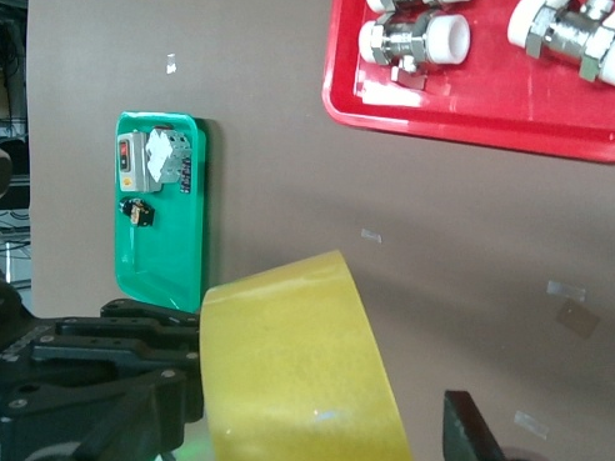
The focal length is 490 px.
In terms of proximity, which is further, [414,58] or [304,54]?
[304,54]

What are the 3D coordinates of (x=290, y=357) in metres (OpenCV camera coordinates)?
(-0.006, 0.045, 0.172)

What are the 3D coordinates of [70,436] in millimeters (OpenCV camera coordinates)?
(-90, 79, 191)

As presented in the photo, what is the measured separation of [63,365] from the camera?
0.749 feet

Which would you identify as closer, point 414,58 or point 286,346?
point 286,346

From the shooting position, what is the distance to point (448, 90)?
0.454 meters

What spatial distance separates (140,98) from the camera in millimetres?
882

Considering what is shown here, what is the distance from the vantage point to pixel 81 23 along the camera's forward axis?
3.388ft

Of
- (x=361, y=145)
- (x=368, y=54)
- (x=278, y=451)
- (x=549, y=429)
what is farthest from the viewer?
(x=361, y=145)

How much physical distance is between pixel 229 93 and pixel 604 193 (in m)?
0.510

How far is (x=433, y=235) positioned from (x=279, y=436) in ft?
1.167

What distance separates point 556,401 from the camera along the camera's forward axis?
412mm

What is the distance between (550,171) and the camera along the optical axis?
1.308ft

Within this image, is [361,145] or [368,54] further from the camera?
[361,145]

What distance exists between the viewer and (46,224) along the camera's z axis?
128.4 cm

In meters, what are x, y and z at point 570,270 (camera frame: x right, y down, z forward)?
(0.223, 0.034, 0.394)

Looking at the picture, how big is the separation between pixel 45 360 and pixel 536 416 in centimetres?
39.7

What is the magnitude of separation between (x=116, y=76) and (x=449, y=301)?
2.546 feet

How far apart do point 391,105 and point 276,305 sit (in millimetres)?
367

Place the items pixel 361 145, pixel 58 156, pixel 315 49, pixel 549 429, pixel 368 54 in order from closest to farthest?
1. pixel 549 429
2. pixel 368 54
3. pixel 361 145
4. pixel 315 49
5. pixel 58 156

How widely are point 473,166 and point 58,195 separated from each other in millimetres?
1078

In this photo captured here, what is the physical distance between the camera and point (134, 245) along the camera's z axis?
93.9 cm

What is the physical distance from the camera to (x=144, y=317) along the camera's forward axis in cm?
27.2
